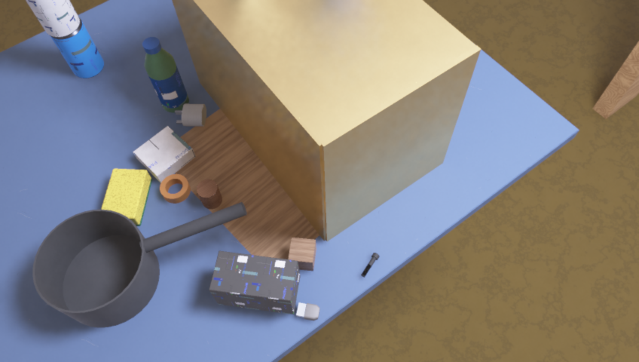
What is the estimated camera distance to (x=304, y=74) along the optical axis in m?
0.73

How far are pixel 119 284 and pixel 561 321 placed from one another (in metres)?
1.40

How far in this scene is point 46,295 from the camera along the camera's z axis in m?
0.82

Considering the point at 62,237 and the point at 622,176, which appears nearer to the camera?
the point at 62,237

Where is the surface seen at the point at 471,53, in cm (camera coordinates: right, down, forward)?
(21.0, -17.6, 73.7)

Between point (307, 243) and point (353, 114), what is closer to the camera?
point (353, 114)

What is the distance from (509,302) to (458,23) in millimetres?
1250

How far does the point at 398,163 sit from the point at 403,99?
0.18m

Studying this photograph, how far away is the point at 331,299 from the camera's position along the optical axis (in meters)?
0.88

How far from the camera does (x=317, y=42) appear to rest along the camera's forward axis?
75.5 cm

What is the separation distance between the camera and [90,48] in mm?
1079

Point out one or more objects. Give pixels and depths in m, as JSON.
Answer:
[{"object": "box", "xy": [255, 282], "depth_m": 0.819}, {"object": "plug", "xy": [308, 311], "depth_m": 0.857}]

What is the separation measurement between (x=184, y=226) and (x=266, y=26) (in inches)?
12.94

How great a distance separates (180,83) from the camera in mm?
1033

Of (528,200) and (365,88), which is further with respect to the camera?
(528,200)

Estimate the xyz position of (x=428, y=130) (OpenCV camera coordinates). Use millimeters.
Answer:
(172, -79, 842)

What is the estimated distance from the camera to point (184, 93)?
1059 mm

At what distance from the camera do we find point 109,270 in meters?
0.91
